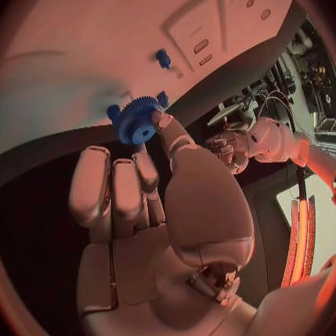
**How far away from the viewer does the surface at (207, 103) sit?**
40.0 cm

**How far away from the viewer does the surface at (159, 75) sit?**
13.6 cm

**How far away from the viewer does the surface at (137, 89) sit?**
13.9 cm

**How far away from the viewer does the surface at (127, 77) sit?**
10.7 cm

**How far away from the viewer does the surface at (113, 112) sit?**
13.9 cm

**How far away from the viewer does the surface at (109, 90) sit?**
10.9 cm

